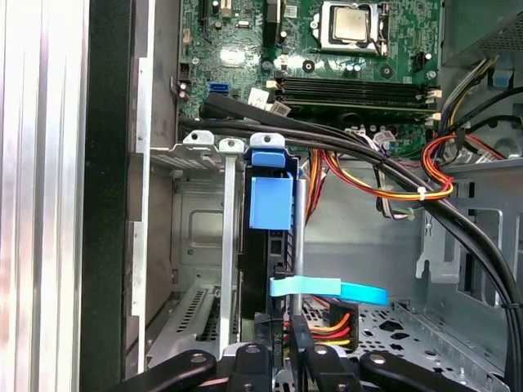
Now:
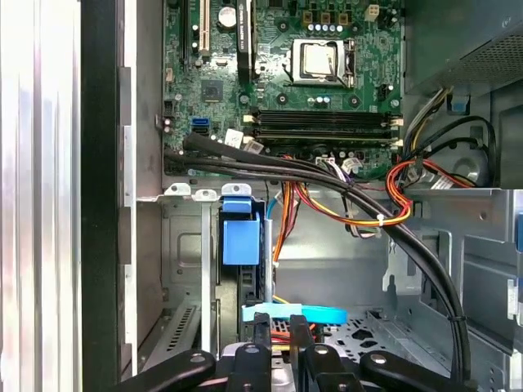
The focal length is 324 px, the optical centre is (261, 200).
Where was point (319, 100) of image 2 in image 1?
[349, 68]
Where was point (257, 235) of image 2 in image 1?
[289, 195]
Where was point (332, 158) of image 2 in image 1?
[362, 131]
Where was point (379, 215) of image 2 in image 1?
[420, 188]
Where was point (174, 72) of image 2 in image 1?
[192, 33]
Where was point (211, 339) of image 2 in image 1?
[231, 317]
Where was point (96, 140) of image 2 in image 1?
[106, 70]
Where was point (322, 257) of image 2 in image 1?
[345, 242]
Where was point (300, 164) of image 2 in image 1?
[330, 131]
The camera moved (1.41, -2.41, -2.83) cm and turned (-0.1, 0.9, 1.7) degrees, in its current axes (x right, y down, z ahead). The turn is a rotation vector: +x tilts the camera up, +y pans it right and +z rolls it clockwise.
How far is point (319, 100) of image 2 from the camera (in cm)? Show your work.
Match in image 1: (349, 68)
Lens distortion: small
Without the rotation = (349, 68) rotated by (0.1, -0.9, -1.7) degrees = (340, 65)
Disparity in y = 65 - 100 = -35 px
Pixels from centre = 65 - 200 = -135 px
Depth = (focal length * move down - pixels from centre * move ahead) / disparity = (324 * (-2.41) - (-135) * (-2.83)) / (-35) = (-780.84 - 382.05) / (-35) = -1162.89 / (-35) = 33.2 cm
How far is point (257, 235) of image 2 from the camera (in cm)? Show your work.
Match in image 1: (289, 195)
Lens distortion: small
Without the rotation = (289, 195) rotated by (0.1, -0.9, -1.7) degrees = (284, 194)
Disparity in y = 194 - 235 = -41 px
Pixels from centre = 194 - 200 = -6 px
Depth = (focal length * move down - pixels from centre * move ahead) / disparity = (324 * (-2.41) - (-6) * (-2.83)) / (-41) = (-780.84 - 16.98) / (-41) = -797.82 / (-41) = 19.5 cm
